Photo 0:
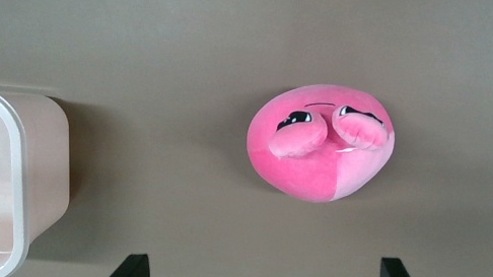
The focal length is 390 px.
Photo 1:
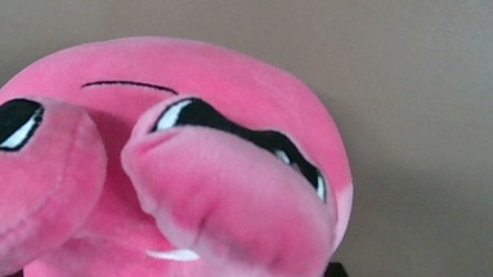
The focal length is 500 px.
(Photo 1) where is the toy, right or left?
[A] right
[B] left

[B]

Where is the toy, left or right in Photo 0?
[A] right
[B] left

[A]

